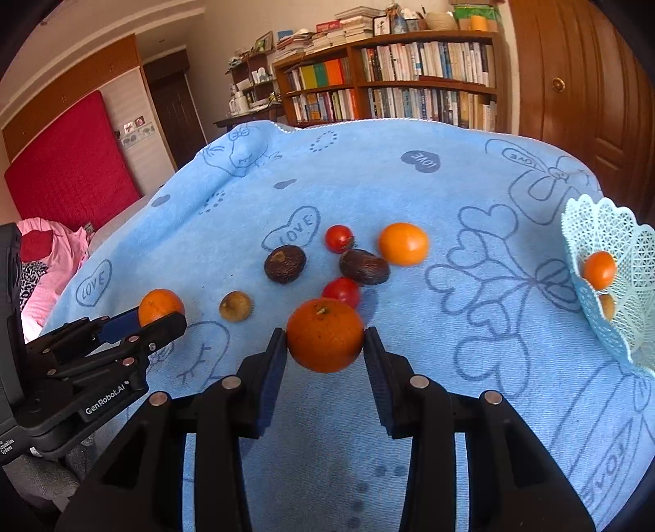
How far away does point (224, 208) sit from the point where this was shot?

The camera is 34.3 cm from point (224, 208).

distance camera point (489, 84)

Close to 66.9 cm.

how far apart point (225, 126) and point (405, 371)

It's about 283.2 cm.

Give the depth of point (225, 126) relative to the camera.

The depth is 219.2 cm.

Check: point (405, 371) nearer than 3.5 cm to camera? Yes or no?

No.

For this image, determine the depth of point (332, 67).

Roughly 124.1 cm.

